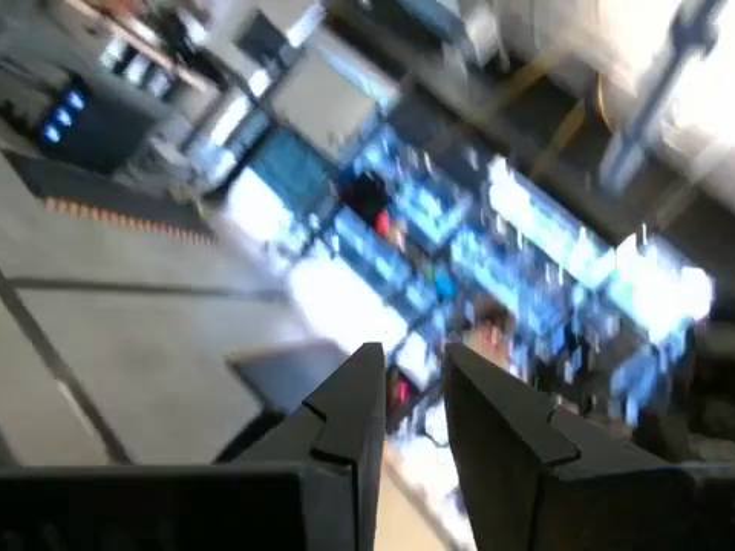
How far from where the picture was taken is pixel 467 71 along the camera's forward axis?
383.9 cm

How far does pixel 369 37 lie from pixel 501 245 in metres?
1.966

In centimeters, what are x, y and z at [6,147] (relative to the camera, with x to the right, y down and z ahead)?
(-187.5, -66.4, 255.4)

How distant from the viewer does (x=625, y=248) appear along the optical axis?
11.594 feet

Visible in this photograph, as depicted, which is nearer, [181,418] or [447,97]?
[181,418]

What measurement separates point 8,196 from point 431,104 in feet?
9.416

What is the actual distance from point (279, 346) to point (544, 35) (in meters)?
2.807

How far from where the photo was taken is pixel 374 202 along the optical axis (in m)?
3.980

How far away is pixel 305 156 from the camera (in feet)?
13.313

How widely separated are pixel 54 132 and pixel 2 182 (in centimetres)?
57.4

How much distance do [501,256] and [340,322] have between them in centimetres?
137.4

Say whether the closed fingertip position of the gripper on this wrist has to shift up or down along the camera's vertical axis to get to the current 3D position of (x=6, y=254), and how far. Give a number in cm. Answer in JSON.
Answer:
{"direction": "up", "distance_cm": 10.0}

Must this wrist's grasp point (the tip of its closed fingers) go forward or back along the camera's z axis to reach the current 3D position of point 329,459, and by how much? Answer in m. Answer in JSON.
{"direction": "back", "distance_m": 0.051}

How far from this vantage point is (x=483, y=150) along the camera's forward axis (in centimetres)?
381.3

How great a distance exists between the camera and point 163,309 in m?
2.415

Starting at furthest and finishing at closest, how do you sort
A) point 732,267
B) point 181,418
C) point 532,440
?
point 732,267 → point 181,418 → point 532,440

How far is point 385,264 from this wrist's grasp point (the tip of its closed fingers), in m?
3.860

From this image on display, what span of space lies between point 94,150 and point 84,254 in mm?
958

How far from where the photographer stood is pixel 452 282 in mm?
3856

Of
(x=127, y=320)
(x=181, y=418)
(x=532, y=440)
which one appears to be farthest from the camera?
(x=127, y=320)

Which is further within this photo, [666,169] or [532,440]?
[666,169]

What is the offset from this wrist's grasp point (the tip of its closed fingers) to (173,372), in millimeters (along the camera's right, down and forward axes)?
(-827, 389, 1967)

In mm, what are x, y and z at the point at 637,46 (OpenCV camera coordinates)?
(1622, -1375, 2965)

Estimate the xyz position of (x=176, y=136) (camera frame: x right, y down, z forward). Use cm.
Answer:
(-150.2, -109.0, 389.7)

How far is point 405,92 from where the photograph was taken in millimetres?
3920

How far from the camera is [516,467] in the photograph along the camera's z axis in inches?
2.49
